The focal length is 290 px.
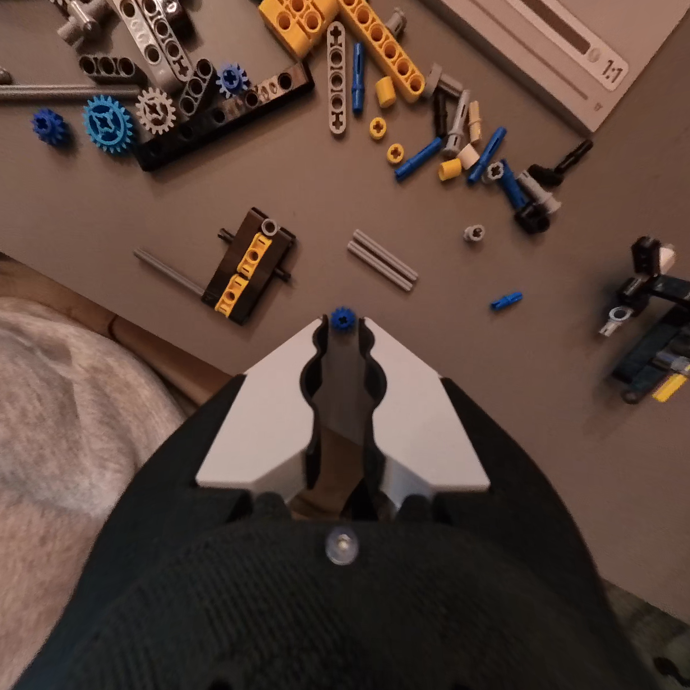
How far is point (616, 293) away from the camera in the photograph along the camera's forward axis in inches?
5.60

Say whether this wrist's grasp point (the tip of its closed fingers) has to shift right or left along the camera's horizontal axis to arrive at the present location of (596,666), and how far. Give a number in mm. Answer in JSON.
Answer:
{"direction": "right", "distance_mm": 33}

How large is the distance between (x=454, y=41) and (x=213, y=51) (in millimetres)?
104

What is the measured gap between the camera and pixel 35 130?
129mm

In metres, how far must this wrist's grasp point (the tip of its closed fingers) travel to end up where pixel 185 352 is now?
0.10

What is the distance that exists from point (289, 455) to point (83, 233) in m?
0.17

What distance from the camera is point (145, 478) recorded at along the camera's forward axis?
64 millimetres

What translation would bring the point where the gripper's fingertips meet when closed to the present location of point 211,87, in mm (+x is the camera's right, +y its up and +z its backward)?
(-58, 97, 27)

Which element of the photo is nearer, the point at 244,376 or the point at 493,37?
the point at 244,376

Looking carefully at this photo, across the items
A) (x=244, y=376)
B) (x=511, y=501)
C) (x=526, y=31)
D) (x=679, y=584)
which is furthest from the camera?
(x=679, y=584)

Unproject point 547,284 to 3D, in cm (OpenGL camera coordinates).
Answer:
(10.8, 3.2, -15.4)

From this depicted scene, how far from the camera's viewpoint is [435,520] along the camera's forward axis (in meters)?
0.06

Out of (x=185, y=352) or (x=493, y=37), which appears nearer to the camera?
(x=493, y=37)

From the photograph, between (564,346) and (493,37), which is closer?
(493,37)

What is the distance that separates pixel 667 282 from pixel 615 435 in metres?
0.10

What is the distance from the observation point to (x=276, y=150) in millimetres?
137

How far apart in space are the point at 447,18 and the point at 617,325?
0.537 feet

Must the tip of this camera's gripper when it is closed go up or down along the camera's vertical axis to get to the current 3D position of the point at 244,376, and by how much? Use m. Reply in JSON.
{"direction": "down", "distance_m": 0.024}

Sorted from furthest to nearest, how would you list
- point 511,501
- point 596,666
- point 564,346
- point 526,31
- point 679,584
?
point 679,584 > point 564,346 > point 526,31 > point 511,501 > point 596,666

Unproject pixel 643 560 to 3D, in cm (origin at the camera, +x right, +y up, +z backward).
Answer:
(21.6, -15.6, -20.9)

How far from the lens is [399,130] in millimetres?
135

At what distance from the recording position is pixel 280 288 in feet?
0.51

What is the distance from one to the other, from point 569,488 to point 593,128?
20.5 centimetres

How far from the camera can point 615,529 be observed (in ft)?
0.66

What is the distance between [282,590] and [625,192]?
0.21m

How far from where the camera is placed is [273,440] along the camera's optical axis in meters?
0.07

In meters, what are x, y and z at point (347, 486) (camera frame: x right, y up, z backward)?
(0.002, -0.108, -0.221)
